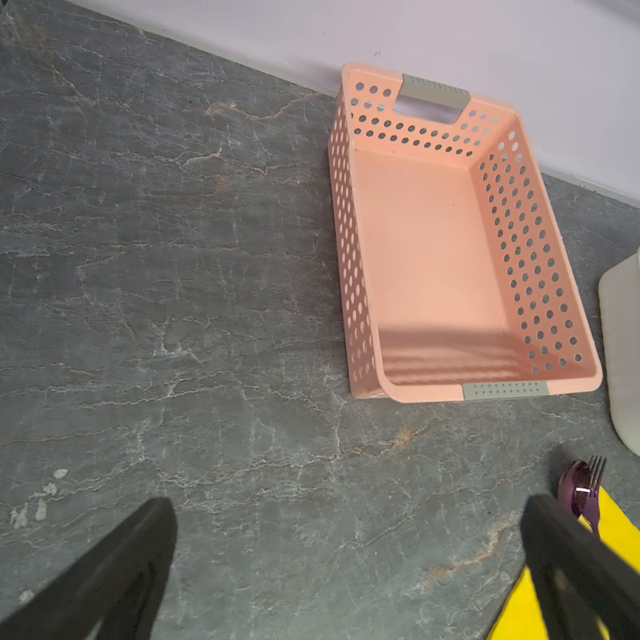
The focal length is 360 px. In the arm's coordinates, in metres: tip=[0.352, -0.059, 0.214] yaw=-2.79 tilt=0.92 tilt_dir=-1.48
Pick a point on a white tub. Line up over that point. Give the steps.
White tub: pixel (626, 388)
Going straight down, the gripper lands at: (252, 499)
Gap right in the picture ~ 0.385 m
Gap up in the picture ~ 0.094 m
Picture right, in the arm's axes = (cos(yaw), sin(yaw)) = (cos(-2.79), sin(-2.79)) = (-0.939, -0.344)
Picture up, in the arm's axes = (-sin(yaw), cos(yaw)) = (0.344, -0.939)
Move = gap right * picture right + gap up * picture up = 0.385 * (-0.939, -0.344) + 0.094 * (0.344, -0.939) = (-0.329, -0.221) m
Target = tip + move = (0.352, -0.059) + (-0.329, -0.221) = (0.023, -0.280) m
Length of the move = sqrt((-0.329)**2 + (-0.221)**2) = 0.396 m
Lined up already (within 0.02 m)? 0.396 >= 0.02, so no
